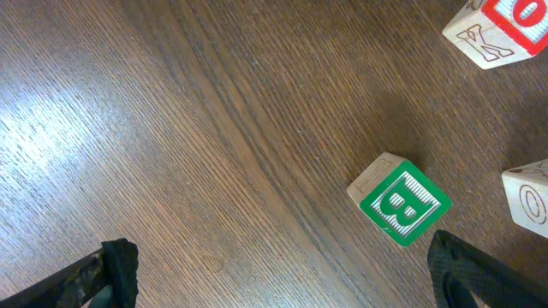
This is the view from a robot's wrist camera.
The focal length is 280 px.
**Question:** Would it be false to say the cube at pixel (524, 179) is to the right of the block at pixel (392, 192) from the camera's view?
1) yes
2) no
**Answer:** 2

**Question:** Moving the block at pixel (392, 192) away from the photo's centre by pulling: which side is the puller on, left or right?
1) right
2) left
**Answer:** 1

